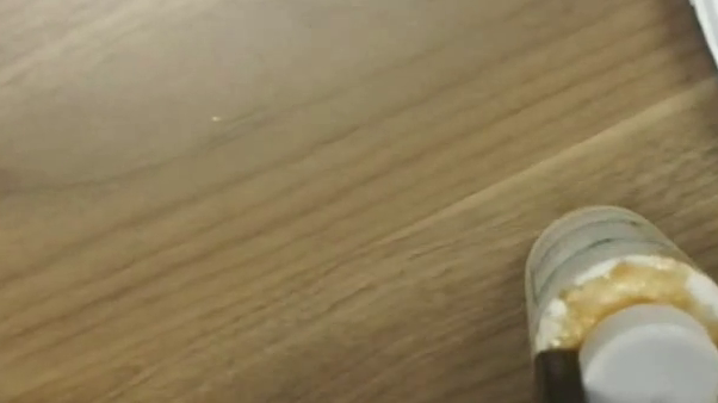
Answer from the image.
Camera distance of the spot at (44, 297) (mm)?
Around 271 mm.
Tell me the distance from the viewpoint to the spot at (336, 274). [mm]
That's 257 mm.
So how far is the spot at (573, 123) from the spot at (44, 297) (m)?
Close to 0.161 m.
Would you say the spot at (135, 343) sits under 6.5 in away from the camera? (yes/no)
no
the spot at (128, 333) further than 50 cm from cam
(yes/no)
no
